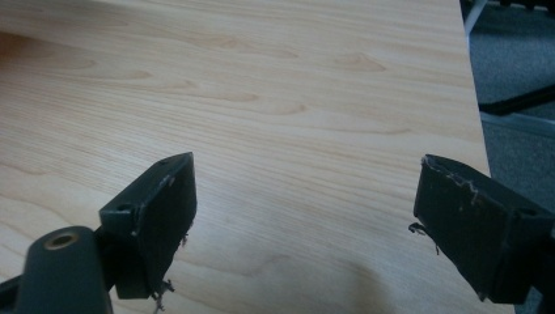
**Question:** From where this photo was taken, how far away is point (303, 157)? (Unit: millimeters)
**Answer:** 161 mm

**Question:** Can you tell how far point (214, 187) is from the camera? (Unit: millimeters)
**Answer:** 147 mm

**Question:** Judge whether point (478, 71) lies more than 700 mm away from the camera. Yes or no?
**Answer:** Yes

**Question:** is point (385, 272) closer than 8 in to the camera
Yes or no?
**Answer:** Yes

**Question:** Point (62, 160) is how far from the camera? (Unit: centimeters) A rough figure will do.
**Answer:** 16 cm

